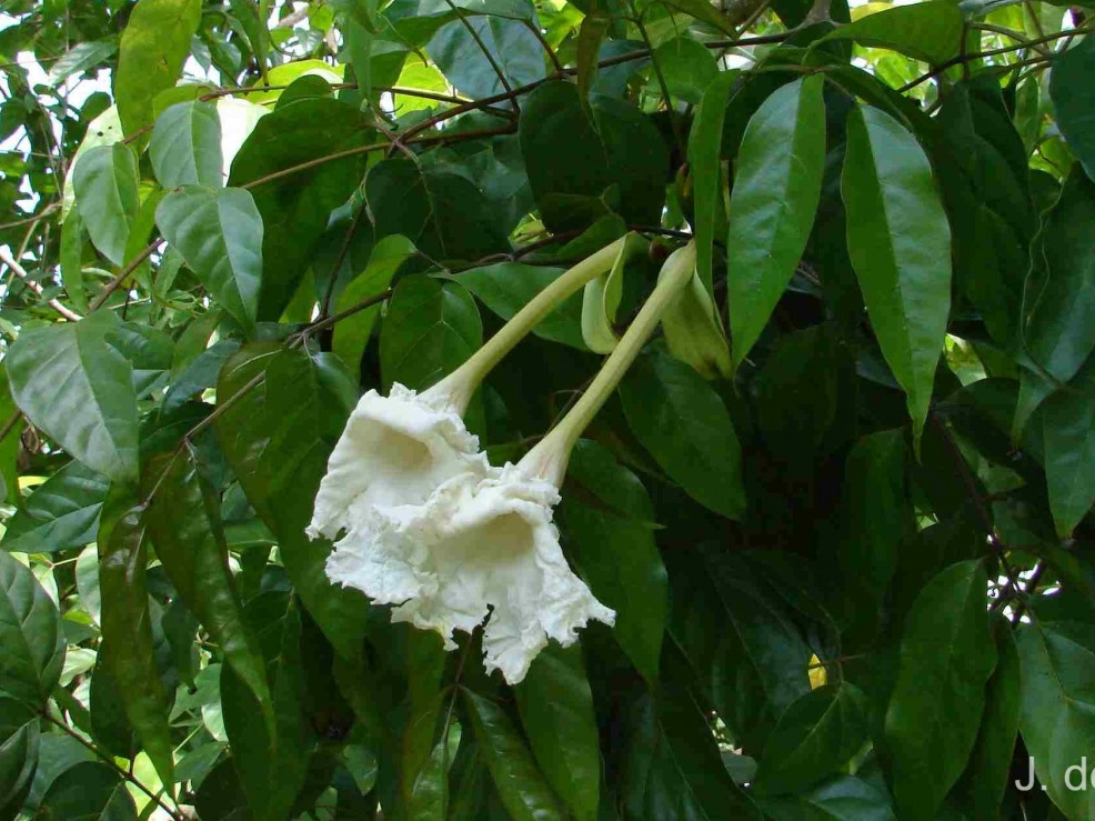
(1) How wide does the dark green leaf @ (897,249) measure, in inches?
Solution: Something like 1.4 inches.
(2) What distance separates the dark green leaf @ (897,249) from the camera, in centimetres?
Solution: It's roughly 63.0 centimetres from the lens.
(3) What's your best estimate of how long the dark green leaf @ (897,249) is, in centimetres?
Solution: Looks like 11.8 centimetres.
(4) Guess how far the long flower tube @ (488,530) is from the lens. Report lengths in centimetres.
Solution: Roughly 60.1 centimetres from the viewpoint.
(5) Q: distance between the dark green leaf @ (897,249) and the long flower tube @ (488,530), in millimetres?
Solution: I'd say 177 millimetres.
